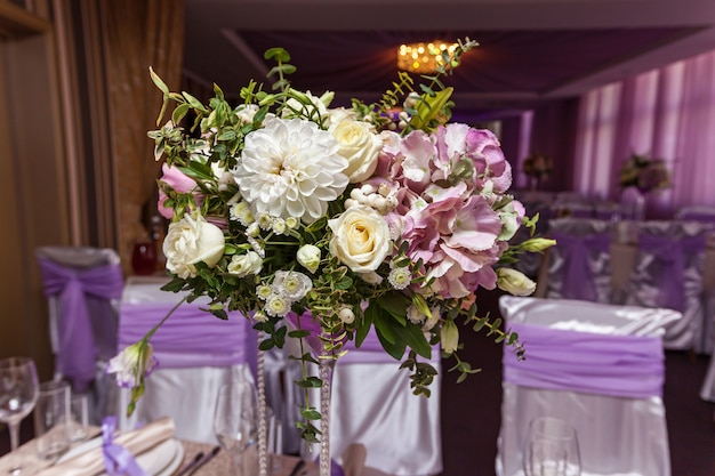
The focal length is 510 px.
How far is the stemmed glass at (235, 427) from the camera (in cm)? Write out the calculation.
Edges: (234, 379), (234, 475)
Actual span ≈ 17.8 cm
Span in the image = 475 - 379 = 96 px
Depth = focal length × actual span / span in the image = 510 × 17.8 / 96 = 94.6 cm
